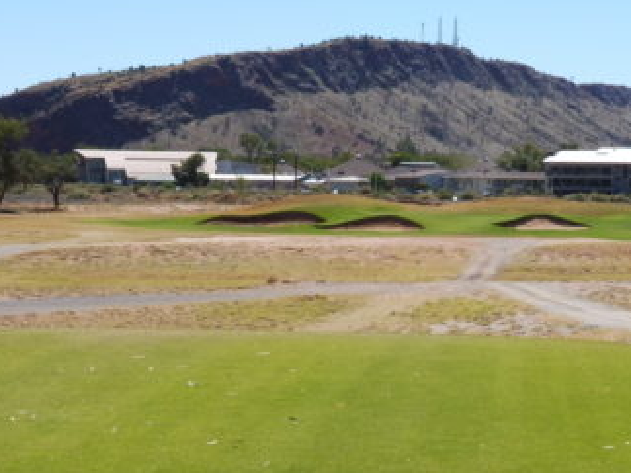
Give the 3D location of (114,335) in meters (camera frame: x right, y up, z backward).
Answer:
(-4.26, -2.10, -24.74)

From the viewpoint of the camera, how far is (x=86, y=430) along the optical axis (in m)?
14.4

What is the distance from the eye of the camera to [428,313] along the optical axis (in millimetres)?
34493

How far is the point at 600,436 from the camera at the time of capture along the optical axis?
539 inches

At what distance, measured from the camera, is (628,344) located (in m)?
25.0

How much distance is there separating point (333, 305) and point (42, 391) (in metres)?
19.9

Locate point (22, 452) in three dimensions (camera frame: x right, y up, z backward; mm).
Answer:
(-3287, -2435, -13234)

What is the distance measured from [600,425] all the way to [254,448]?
4492 mm

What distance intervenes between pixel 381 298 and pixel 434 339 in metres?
14.2

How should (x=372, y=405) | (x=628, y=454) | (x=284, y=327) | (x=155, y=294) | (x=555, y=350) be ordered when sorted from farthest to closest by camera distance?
(x=155, y=294), (x=284, y=327), (x=555, y=350), (x=372, y=405), (x=628, y=454)

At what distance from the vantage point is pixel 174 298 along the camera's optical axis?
38.0 meters

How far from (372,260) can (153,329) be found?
27.3 meters

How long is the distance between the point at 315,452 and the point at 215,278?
33873 mm

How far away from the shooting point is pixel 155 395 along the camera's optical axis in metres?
16.8

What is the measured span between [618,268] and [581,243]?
33.3 feet

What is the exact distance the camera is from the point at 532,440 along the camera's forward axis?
13.5 metres

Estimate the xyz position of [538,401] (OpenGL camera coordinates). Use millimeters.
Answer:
(3179, -2364, -16040)

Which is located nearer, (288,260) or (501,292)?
(501,292)

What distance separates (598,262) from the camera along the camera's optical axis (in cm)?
5407

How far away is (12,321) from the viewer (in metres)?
31.3

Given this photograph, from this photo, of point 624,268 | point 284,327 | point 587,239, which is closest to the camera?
point 284,327

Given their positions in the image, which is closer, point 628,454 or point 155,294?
point 628,454

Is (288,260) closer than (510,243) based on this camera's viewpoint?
Yes
